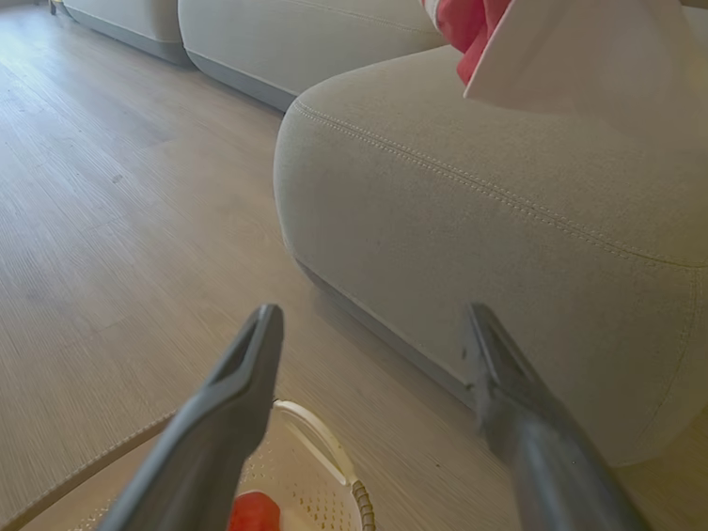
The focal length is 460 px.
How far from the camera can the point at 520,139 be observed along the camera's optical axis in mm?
430

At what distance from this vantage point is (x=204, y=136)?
132.5 cm

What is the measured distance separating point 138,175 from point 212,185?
0.195 m

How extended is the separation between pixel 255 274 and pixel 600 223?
0.630 m

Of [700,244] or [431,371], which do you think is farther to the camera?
[431,371]

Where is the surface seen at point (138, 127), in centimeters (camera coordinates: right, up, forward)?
(-62.4, 40.1, 137.6)

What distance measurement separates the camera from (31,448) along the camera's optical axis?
60.3 cm

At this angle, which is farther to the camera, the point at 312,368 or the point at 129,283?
the point at 129,283

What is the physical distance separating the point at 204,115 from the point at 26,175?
504mm

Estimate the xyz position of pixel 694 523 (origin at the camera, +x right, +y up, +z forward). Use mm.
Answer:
(389, -297, 495)

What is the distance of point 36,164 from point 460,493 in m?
1.254

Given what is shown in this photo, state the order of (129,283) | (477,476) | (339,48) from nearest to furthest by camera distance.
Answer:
(477,476) → (129,283) → (339,48)

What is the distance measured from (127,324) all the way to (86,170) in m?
0.602

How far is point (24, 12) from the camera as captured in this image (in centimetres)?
260.2

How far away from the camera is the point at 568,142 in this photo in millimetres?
417

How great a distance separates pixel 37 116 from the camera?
1.455 m

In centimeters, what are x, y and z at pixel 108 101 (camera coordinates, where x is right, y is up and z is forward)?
(-79.1, 52.8, 152.8)

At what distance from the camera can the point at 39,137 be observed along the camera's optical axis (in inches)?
52.61

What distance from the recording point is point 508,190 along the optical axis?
1.311 ft

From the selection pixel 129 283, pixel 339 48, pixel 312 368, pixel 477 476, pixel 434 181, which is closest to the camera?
pixel 434 181

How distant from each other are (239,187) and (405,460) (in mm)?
759

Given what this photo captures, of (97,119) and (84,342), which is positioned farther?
(97,119)

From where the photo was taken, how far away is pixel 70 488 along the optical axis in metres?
0.401
